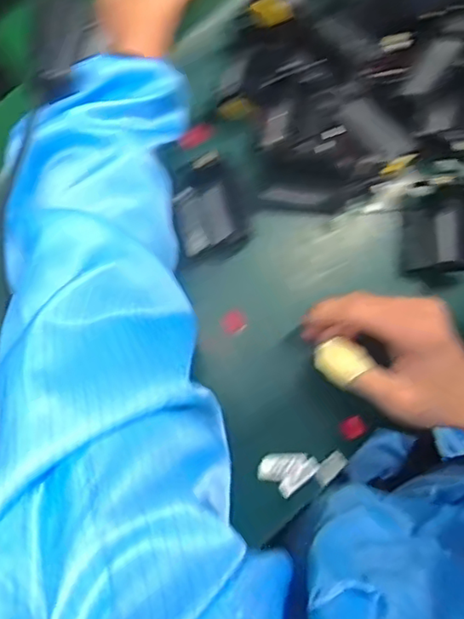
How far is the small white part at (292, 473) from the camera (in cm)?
44.1
